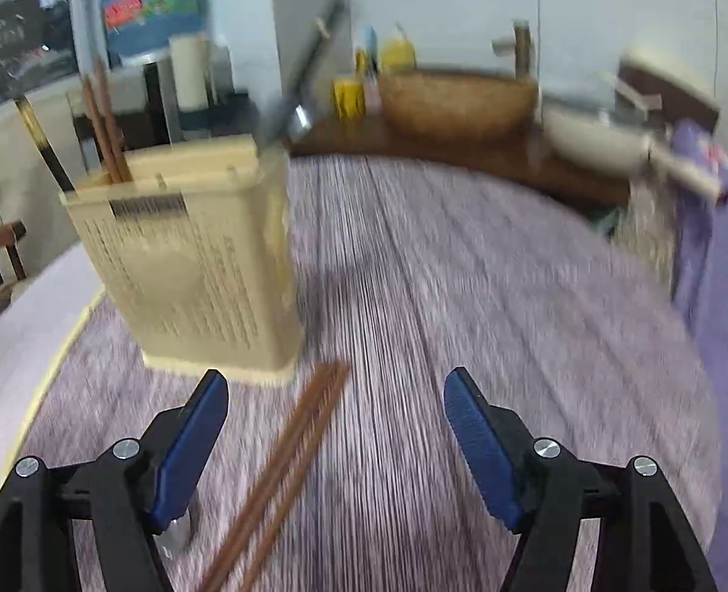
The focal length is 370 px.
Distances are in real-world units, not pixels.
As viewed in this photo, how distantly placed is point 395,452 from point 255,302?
4.97 inches

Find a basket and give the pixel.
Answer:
(457, 104)

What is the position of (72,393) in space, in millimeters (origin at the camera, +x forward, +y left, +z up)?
(238, 245, -88)

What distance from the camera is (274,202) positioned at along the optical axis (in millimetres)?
199

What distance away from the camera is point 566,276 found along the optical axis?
1.165 ft

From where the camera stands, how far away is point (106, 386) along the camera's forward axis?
9.84 inches

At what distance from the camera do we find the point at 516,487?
67 millimetres

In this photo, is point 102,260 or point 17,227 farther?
point 17,227

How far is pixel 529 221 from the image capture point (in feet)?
1.47

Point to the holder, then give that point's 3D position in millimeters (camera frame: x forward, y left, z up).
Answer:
(196,261), at (195, 94, 19)

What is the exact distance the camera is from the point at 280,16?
0.70 m

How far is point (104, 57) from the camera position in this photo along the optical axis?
724 mm

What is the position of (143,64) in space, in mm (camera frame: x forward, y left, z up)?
(578, 462, 491)

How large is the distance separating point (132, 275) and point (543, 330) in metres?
0.32

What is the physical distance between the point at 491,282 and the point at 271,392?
8.96 inches

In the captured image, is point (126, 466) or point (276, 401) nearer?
point (126, 466)

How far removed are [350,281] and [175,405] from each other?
0.640 ft

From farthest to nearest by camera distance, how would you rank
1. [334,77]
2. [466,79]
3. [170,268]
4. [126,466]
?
[334,77] > [466,79] > [170,268] > [126,466]

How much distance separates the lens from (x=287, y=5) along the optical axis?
0.70 meters
